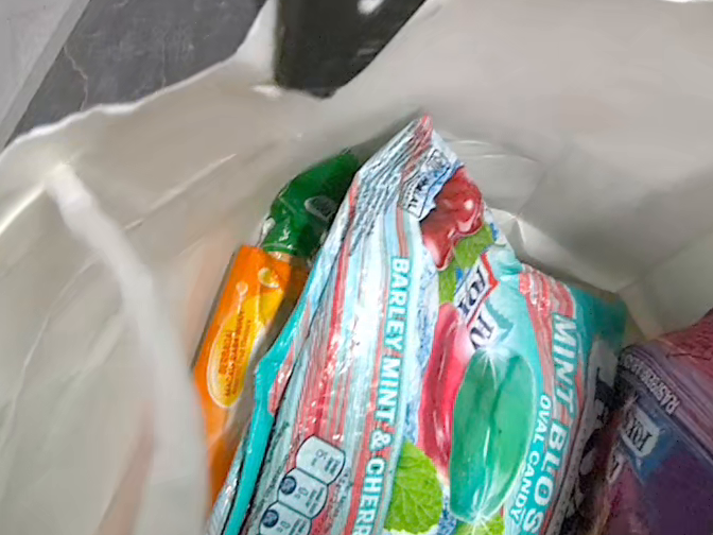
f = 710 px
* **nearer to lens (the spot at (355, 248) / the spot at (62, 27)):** the spot at (355, 248)
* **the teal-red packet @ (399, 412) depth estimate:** 20 cm
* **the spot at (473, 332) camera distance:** 22 cm
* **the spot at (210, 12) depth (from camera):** 49 cm
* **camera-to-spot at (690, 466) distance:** 21 cm
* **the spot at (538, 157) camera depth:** 23 cm
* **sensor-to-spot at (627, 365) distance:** 24 cm
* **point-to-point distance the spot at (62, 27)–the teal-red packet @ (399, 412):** 46 cm
